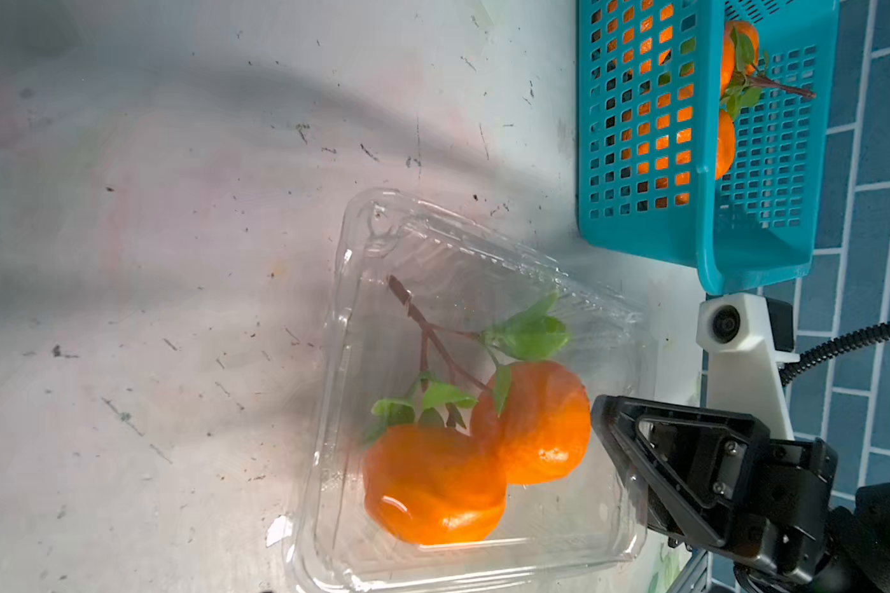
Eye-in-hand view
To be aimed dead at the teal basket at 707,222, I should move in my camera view up.
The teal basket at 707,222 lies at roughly 23.6 cm from the camera.
